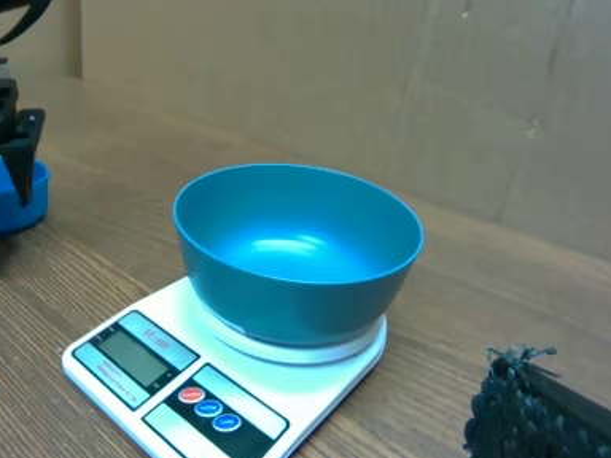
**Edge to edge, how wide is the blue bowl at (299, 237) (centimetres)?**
About 13.1 cm

